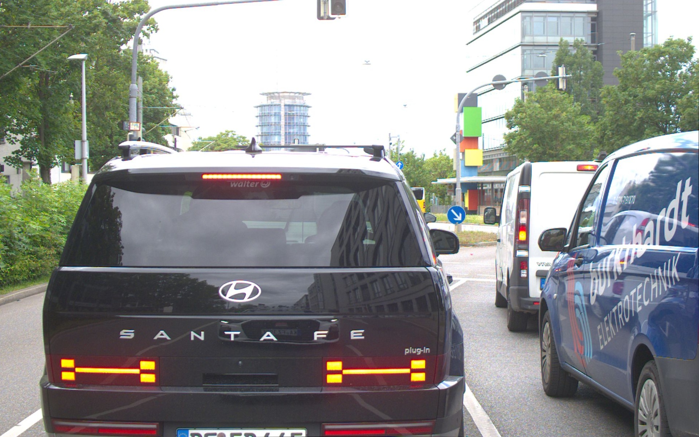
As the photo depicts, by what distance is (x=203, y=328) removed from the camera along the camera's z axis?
4989 millimetres

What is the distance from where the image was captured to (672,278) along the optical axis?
244 inches

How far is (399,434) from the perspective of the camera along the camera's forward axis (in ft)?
16.2

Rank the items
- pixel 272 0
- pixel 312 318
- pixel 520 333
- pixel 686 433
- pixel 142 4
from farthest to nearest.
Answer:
pixel 142 4 → pixel 272 0 → pixel 520 333 → pixel 686 433 → pixel 312 318

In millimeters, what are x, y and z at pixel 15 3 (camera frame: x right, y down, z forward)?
(-11176, -7049, 42022)

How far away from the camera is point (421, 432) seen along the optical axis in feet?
16.3

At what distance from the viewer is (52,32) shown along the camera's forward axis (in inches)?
1670

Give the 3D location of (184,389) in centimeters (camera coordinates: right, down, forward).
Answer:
(-65, 69, 496)

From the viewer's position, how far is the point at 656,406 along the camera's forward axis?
21.1 feet

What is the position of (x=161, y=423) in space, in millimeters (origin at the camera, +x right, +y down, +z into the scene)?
(-733, 818, 4910)

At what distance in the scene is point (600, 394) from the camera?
8139mm

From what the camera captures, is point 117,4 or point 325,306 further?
point 117,4

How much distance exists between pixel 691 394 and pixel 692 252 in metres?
0.68

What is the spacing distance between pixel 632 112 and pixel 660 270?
61475mm

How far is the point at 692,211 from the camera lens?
20.2 ft

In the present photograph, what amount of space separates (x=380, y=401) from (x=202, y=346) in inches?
29.0

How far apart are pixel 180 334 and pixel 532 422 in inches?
167

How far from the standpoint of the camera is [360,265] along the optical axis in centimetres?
485

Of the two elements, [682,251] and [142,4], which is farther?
[142,4]

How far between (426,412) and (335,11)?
23.9 m

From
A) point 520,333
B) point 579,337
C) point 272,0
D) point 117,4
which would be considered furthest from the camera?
point 117,4

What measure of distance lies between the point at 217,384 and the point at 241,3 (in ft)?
79.8

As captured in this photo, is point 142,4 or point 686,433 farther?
point 142,4
